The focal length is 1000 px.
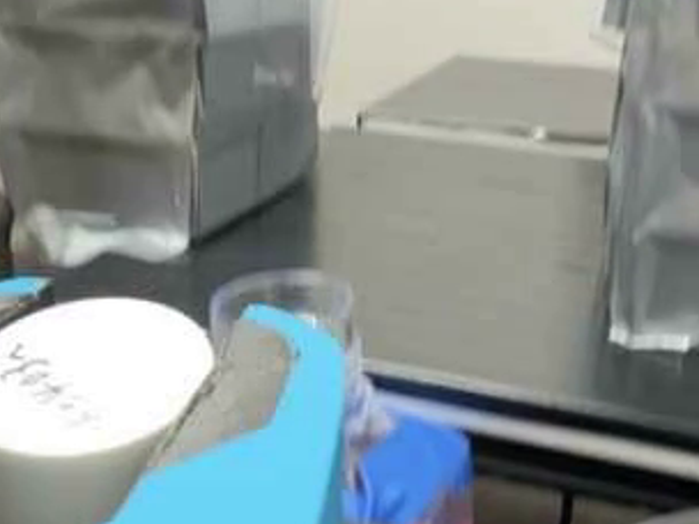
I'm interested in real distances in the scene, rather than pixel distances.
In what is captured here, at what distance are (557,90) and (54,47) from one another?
405 mm

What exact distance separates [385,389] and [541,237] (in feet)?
0.413

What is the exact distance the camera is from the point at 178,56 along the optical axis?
1.105 ft

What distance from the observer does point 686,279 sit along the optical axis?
0.281m

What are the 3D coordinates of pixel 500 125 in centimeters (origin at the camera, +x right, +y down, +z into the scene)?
(8.8, -8.0, 57.9)

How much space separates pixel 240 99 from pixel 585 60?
2.394 ft

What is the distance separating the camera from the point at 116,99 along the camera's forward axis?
35.1 centimetres

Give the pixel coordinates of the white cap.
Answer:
(63, 481)

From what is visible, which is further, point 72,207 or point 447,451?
point 72,207

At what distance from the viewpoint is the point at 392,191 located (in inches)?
16.92

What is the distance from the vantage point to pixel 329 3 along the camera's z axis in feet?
1.040

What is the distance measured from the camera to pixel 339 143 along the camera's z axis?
1.643 feet

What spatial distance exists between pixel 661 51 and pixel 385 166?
0.217 meters

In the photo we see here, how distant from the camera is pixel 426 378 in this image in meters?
0.272

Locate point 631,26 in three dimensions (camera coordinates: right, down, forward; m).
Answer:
(0.075, -0.063, 0.262)

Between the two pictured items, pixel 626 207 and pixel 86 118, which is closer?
pixel 626 207

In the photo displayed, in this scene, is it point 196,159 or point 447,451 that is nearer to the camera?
point 447,451

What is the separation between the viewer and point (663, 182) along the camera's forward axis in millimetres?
274
